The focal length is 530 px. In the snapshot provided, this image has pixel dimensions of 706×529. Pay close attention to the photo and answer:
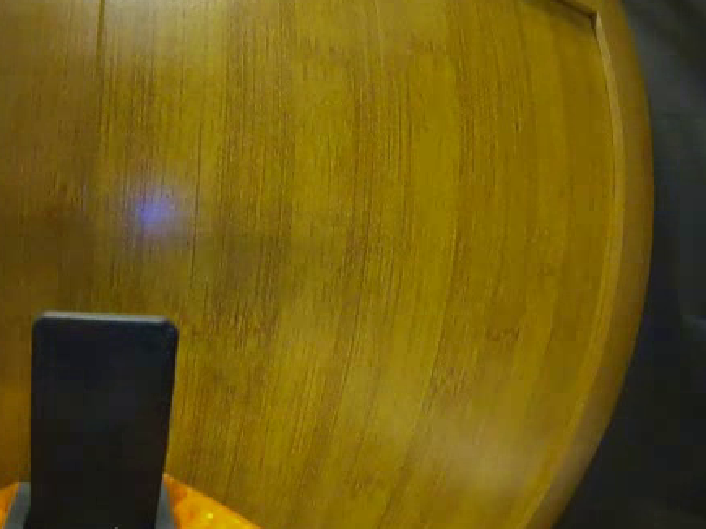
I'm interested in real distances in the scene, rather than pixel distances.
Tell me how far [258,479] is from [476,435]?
0.092 m

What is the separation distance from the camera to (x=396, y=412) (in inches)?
6.92

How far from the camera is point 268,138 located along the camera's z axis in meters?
0.135

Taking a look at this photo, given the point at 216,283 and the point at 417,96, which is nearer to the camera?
the point at 216,283

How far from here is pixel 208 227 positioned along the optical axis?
13.0 cm

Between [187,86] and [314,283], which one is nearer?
[187,86]

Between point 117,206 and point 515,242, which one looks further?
point 515,242

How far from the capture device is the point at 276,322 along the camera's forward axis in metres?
0.145

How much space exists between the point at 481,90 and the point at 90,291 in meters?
0.150

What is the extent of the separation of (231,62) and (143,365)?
0.298ft

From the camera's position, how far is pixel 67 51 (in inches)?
3.96

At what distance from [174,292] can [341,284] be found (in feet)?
0.166

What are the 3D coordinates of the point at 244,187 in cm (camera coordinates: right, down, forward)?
(-2.8, -2.3, 13.3)

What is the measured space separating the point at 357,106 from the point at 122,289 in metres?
0.091

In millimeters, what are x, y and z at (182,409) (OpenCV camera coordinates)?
(-45, 47, 135)

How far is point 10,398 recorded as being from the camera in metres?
0.101

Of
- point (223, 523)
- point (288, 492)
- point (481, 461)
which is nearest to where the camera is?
point (223, 523)

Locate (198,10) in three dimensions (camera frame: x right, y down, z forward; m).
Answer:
(-0.034, -0.077, 0.121)

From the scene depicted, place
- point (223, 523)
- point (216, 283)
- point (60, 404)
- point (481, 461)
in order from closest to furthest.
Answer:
point (60, 404)
point (223, 523)
point (216, 283)
point (481, 461)

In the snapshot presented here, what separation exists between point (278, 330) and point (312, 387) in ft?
0.084

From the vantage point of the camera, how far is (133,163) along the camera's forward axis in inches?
4.63

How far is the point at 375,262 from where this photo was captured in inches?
6.33

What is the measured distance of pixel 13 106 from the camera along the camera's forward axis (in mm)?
96
